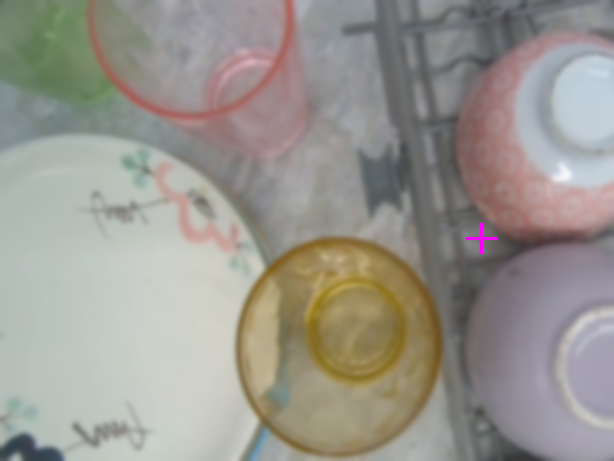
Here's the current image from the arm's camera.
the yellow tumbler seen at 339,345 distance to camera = 25.7 centimetres
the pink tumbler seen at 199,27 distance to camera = 30.2 centimetres
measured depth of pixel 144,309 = 25.7 centimetres
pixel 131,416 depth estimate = 24.7 centimetres
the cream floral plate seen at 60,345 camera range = 26.2 centimetres
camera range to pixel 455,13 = 27.2 centimetres
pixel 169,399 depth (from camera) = 24.4 centimetres
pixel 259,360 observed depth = 19.0 centimetres
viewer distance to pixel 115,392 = 25.1 centimetres
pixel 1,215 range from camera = 27.1 centimetres
